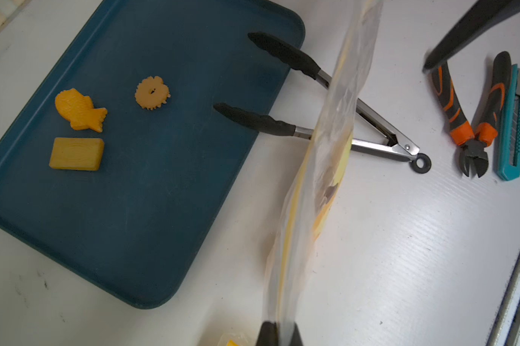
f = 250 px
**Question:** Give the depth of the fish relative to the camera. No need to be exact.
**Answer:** approx. 12 inches

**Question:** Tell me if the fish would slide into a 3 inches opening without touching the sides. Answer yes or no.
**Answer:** yes

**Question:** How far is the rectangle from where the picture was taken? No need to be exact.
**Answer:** approx. 11 inches

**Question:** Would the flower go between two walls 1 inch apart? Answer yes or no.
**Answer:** no

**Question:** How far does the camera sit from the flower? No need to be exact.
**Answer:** approx. 12 inches

